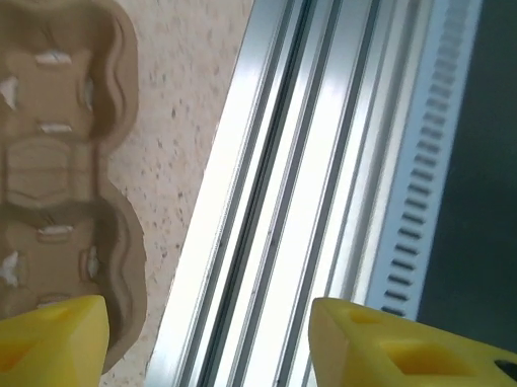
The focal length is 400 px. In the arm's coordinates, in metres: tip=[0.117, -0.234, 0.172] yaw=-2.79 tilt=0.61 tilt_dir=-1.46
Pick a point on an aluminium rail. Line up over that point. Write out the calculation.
Aluminium rail: pixel (304, 182)
Where the gripper would land: (166, 255)
Error right in the picture ≈ 0.094 m
Error up in the picture ≈ 0.048 m
Picture right, in the arm's axes = (cos(yaw), sin(yaw)) = (cos(-2.79), sin(-2.79)) = (-0.939, -0.344)
Picture up, in the arm's axes = (-sin(yaw), cos(yaw)) = (0.344, -0.939)
Move = error right × picture right + error up × picture up = 0.094 × (-0.939, -0.344) + 0.048 × (0.344, -0.939) = (-0.072, -0.077) m
Goal = tip + move = (0.117, -0.234) + (-0.072, -0.077) = (0.045, -0.311) m
Distance to move = √((-0.072)² + (-0.077)²) = 0.105 m
Lined up before the move (within 0.02 m)? 0.105 ≥ 0.02, so no
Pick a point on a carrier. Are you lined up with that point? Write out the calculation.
Carrier: pixel (30, 157)
Where the gripper would land: (166, 255)
Error right in the picture ≈ -0.074 m
Error up in the picture ≈ 0.055 m
Picture right, in the arm's axes = (cos(yaw), sin(yaw)) = (cos(-2.79), sin(-2.79)) = (-0.939, -0.344)
Picture up, in the arm's axes = (-sin(yaw), cos(yaw)) = (0.344, -0.939)
Move = error right × picture right + error up × picture up = -0.074 × (-0.939, -0.344) + 0.055 × (0.344, -0.939) = (0.088, -0.026) m
Goal = tip + move = (0.117, -0.234) + (0.088, -0.026) = (0.205, -0.260) m
Distance to move = √(0.088² + (-0.026)²) = 0.092 m
Lined up (within 0.02 m)? 0.092 ≥ 0.02, so no
